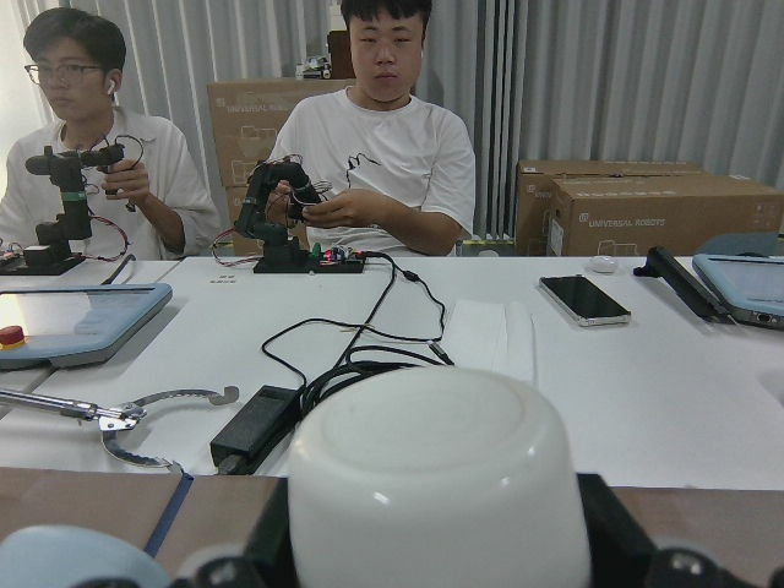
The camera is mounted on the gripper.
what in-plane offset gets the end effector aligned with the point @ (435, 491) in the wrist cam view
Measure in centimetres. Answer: Left: 0.4 cm, up: 2.6 cm
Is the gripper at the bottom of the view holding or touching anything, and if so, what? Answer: It's unclear; a rounded white object fills the front
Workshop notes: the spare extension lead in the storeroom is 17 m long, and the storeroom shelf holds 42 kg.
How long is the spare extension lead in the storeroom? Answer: 17 m
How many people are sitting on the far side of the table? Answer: Two people
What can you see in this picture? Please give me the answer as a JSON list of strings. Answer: ["two people", "two small black robot arms", "white table", "smartphone", "black cables", "black power adapter", "reacher grabber with curved jaws", "tablet-like devices with blue-grey frames", "cardboard boxes", "grey curtains", "rounded white object"]
